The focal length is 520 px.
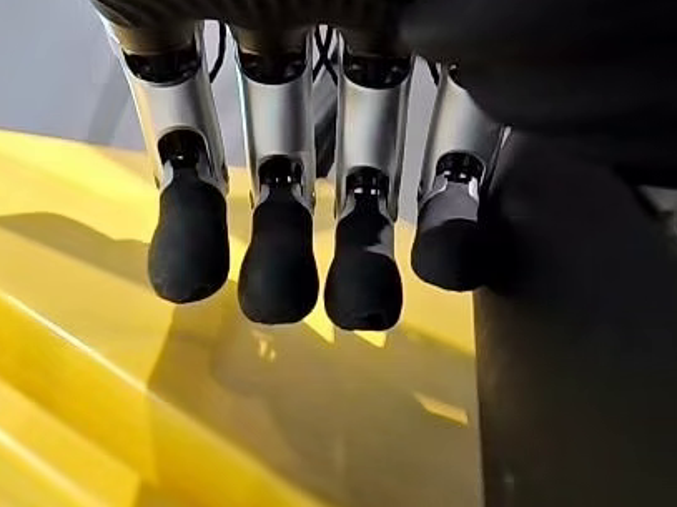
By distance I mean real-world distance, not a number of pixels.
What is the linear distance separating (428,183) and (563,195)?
3.5 centimetres

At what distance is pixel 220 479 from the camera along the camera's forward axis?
0.308 feet

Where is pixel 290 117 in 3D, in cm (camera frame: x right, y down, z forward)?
(-1.1, -3.1, 12.2)

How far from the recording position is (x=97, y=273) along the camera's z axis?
13.2 cm

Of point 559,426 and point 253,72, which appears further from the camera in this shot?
point 253,72

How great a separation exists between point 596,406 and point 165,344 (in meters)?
0.09

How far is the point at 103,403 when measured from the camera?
100 millimetres

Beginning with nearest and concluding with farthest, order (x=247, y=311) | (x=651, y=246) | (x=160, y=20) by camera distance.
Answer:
1. (x=651, y=246)
2. (x=160, y=20)
3. (x=247, y=311)

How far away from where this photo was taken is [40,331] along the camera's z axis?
105 millimetres

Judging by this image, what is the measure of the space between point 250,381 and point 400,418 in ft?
0.12

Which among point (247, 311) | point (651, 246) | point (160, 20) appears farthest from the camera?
point (247, 311)

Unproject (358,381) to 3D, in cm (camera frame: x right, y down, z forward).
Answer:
(0.5, 3.1, 12.4)

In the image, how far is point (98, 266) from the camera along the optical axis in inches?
5.33

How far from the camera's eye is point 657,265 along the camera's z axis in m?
0.06

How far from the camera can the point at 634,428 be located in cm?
5.7

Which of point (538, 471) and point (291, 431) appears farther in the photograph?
point (291, 431)

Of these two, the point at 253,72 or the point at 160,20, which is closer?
the point at 160,20

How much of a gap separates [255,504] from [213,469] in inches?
0.40

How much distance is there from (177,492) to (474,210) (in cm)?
8.0

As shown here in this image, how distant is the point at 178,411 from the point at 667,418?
79mm

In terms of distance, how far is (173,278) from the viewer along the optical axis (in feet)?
0.33

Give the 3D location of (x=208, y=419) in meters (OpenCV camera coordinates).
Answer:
(-0.026, 0.033, 0.101)

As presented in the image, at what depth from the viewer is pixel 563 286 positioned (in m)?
0.08
